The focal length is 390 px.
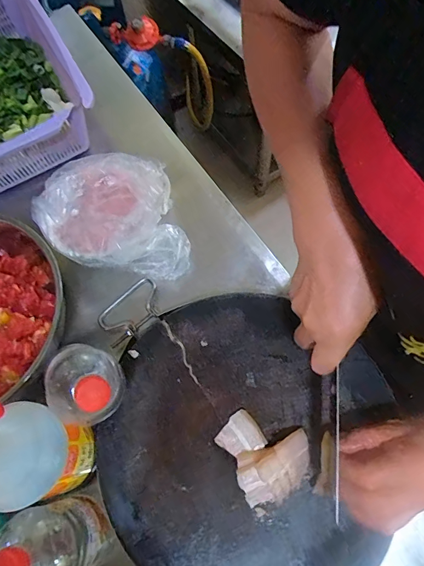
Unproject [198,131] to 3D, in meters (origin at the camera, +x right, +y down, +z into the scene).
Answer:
(-0.054, -0.581, 1.496)

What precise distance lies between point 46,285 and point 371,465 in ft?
1.396

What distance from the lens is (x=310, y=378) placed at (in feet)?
1.416

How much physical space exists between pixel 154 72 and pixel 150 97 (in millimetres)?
85

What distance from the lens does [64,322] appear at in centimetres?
48.7

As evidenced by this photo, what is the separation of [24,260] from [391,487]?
1.609 feet

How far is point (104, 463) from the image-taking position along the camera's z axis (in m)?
0.419

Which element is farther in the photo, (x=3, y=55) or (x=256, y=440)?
(x=3, y=55)

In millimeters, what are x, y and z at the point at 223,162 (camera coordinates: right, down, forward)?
(46, -497, 1601)

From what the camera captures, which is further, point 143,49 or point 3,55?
point 143,49

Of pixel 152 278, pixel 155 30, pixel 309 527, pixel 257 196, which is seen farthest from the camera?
pixel 257 196

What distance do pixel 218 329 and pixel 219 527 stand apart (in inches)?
7.98

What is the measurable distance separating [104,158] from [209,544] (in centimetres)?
46.3

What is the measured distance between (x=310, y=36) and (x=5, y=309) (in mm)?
443

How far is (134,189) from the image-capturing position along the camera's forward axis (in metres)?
0.501

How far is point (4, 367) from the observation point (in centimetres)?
46.7

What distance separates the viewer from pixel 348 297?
0.300m

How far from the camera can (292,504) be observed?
38.9 cm

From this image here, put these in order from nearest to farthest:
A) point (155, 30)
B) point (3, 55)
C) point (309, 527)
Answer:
point (309, 527) < point (3, 55) < point (155, 30)

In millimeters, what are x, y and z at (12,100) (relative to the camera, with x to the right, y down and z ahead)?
(-305, -279, 597)

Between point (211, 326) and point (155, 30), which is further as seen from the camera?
point (155, 30)

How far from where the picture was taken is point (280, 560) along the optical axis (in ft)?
1.224

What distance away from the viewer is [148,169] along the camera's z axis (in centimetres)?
49.9
